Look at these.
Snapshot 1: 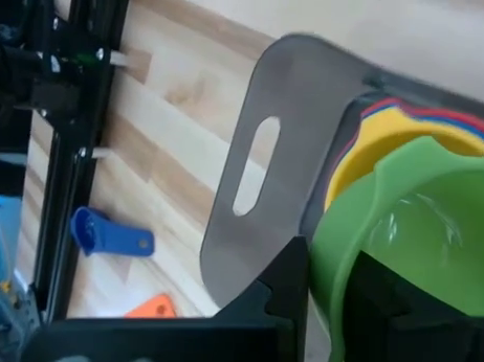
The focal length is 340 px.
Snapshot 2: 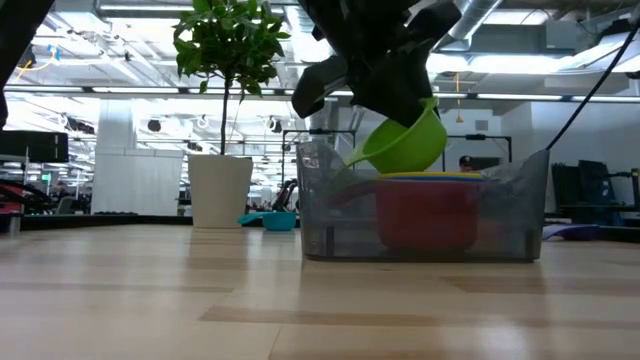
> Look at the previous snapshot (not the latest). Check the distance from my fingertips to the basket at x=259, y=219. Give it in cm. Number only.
15.6
